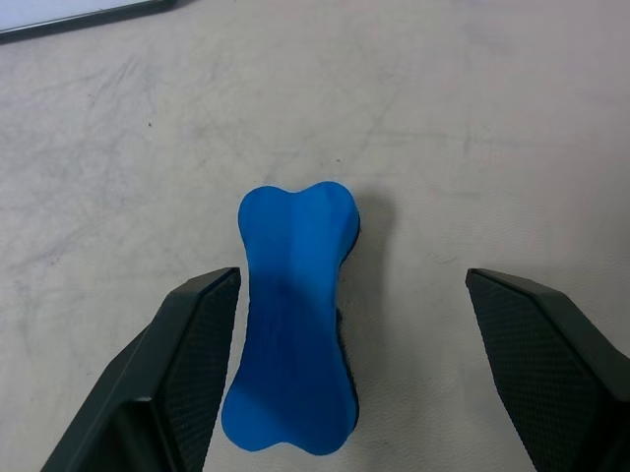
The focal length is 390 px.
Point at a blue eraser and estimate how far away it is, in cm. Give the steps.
Position in the image: (291, 393)
Opposite edges: (289, 442), (291, 193)
Size in the image = √((291 - 289)² + (442 - 193)²) = 249 px
True size ≈ 6.5 cm
Depth = focal length × true size / size in the image = 390 × 6.5 / 249 = 10.2 cm
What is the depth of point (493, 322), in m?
0.088
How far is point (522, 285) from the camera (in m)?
0.081
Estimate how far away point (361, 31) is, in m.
0.147
